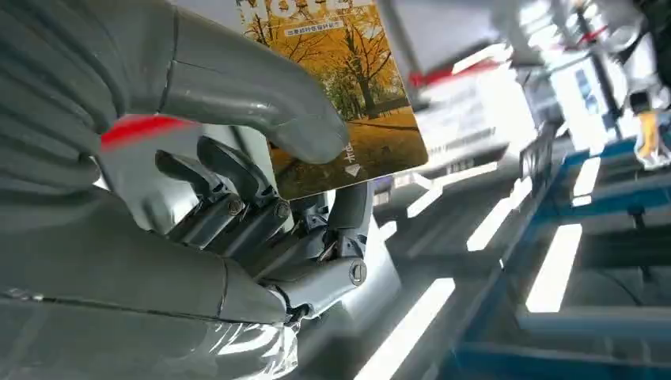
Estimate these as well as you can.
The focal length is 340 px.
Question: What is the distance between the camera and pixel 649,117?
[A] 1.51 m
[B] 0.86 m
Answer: [A] 1.51 m

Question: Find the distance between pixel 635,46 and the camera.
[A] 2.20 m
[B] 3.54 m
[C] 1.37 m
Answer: [C] 1.37 m

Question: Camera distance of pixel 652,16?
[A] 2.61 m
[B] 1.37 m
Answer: [B] 1.37 m

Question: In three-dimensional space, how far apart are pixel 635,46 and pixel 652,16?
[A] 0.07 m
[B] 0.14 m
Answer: [B] 0.14 m

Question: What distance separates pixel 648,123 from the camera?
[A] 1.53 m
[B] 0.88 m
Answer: [A] 1.53 m

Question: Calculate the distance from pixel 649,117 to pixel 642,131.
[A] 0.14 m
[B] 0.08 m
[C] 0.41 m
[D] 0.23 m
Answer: [B] 0.08 m

